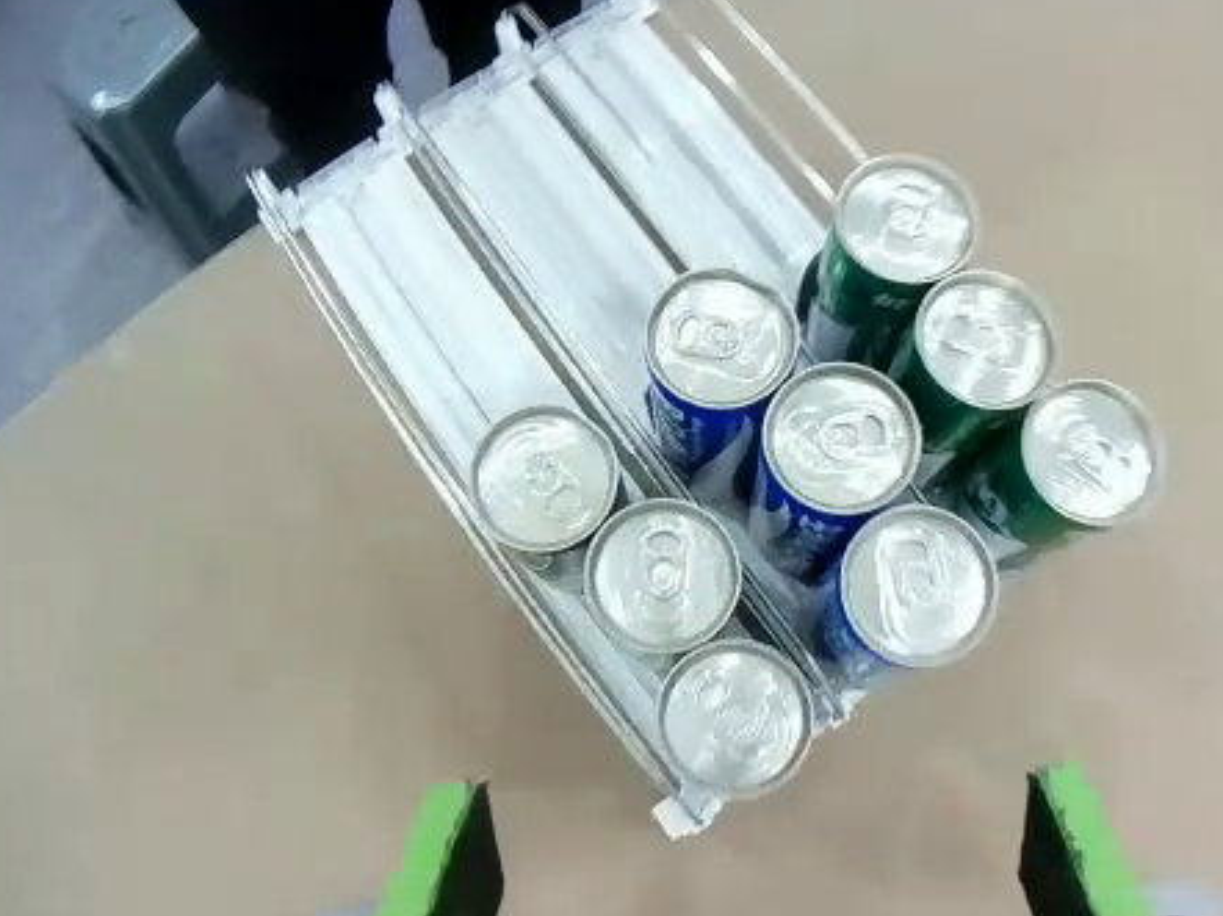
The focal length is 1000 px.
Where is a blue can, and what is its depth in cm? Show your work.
Position in the image: (718, 327)
Opposite edges: (648, 372), (789, 372)
Apparent span = 789 − 648 = 141 px
True span ≈ 4.7 cm
Depth = focal length × true span / apparent span = 1000 × 4.7 / 141 = 33.3 cm
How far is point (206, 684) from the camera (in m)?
0.423
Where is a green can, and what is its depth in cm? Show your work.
Position in the image: (1074, 471)
Opposite edges: (1018, 424), (1106, 527)
Apparent span = √((1106 − 1018)² + (527 − 424)²) = 135 px
True span ≈ 4.6 cm
Depth = focal length × true span / apparent span = 1000 × 4.6 / 135 = 34.1 cm
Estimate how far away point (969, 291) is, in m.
0.337
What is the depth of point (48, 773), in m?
0.403
